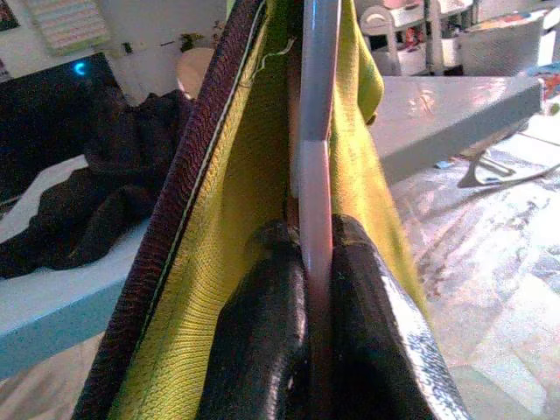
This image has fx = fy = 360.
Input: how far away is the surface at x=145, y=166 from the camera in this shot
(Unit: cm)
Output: roughly 40.6cm
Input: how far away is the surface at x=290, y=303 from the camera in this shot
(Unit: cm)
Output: roughly 6.2cm
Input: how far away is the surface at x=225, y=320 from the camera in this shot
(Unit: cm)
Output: roughly 6.2cm
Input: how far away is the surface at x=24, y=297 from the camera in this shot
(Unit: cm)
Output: roughly 33.7cm
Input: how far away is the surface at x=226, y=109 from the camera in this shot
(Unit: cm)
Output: roughly 7.7cm
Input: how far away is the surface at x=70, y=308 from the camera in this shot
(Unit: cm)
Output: roughly 30.7cm
